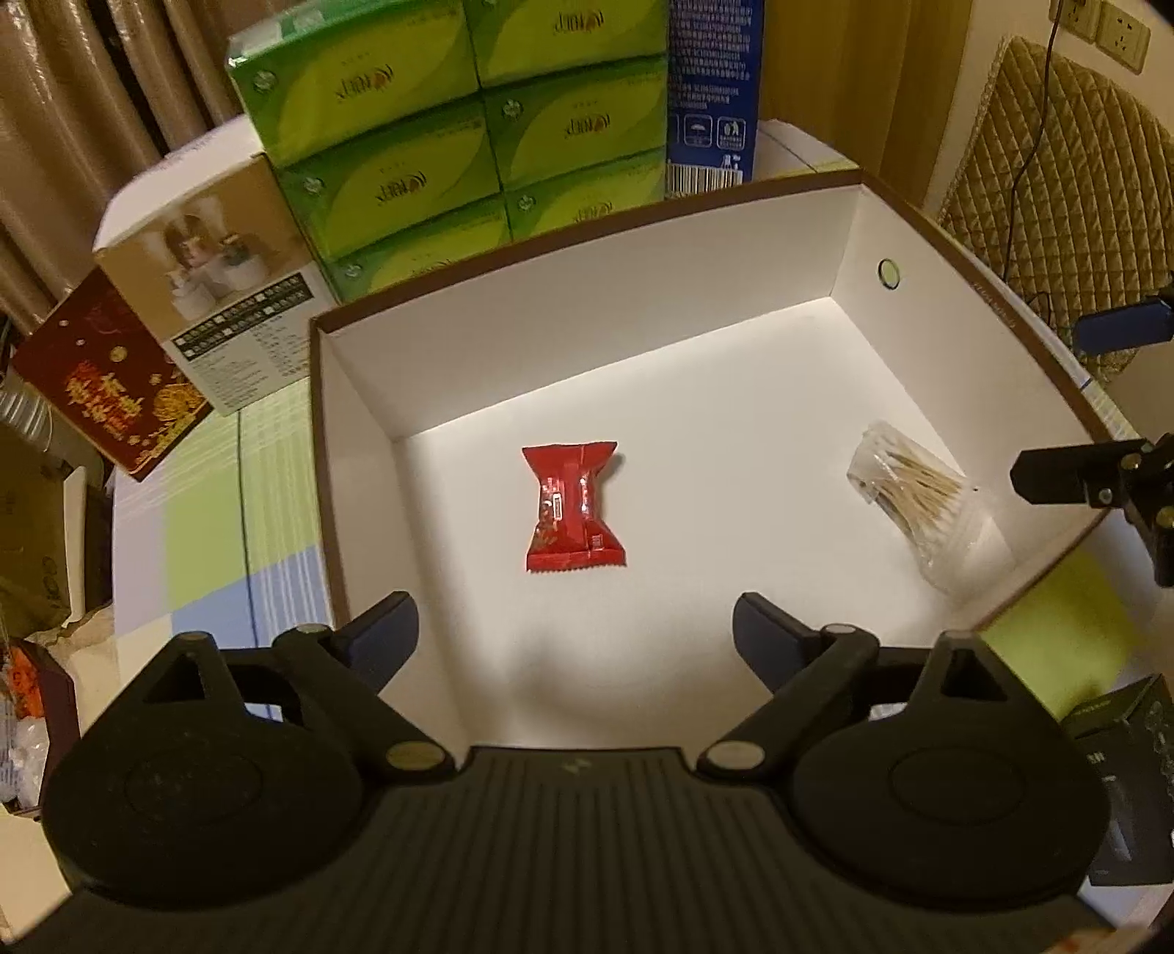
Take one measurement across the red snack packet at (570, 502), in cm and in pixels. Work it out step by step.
True span ≈ 6.7 cm
Edges: (566, 443), (576, 569)
Span in pixels = √((576 - 566)² + (569 - 443)²) = 126 px
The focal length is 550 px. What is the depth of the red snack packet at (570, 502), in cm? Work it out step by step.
Depth = focal length · true span / span in pixels = 550 · 6.7 / 126 = 29.2 cm
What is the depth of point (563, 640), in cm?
26.9
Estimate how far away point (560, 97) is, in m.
0.278
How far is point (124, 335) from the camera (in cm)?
26.6
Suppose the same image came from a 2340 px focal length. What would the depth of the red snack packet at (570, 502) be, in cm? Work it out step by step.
Depth = focal length · true span / span in pixels = 2340 · 6.7 / 126 = 124.4 cm
